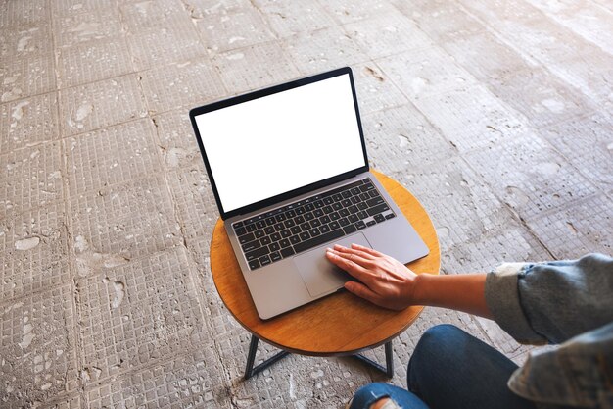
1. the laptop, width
0.27 m
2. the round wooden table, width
0.33 m
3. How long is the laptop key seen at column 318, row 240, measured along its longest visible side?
0.09 m
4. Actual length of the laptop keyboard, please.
0.27 m
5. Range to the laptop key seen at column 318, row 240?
1.22 m
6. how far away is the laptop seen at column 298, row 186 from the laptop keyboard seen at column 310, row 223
0.08 m
